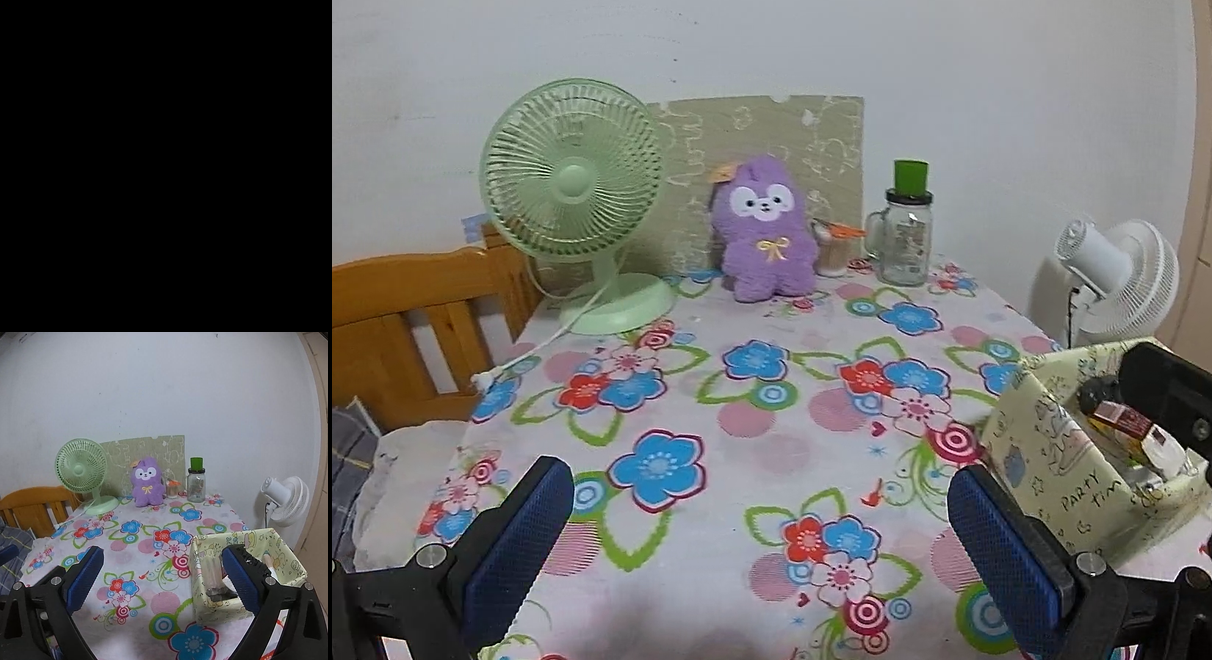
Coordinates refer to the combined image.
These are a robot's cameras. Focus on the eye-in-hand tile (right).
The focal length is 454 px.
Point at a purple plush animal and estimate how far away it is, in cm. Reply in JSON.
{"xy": [768, 230], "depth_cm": 61.8}
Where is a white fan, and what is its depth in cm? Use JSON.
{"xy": [1114, 275], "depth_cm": 67.7}
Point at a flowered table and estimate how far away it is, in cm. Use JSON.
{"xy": [724, 407], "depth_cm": 43.3}
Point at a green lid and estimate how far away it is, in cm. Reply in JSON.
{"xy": [911, 178], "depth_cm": 59.9}
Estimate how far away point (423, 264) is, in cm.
61.3
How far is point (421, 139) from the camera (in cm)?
54.9
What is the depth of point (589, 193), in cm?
45.0
